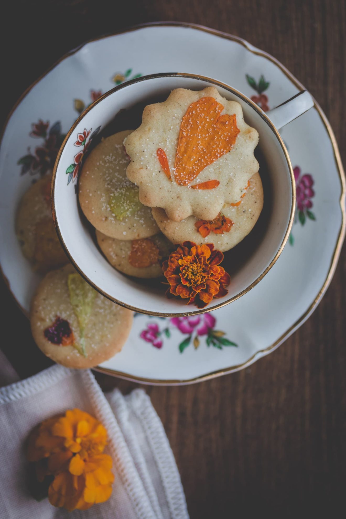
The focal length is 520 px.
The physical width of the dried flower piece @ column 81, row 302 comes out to 1.1 cm.
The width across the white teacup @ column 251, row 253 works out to 9.2 cm.
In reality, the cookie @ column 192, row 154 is 5.0 cm wide.
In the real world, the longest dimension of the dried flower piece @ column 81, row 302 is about 4.0 cm.
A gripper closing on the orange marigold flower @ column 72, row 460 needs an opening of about 4.6 cm.
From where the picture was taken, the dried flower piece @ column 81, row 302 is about 24.9 cm away.
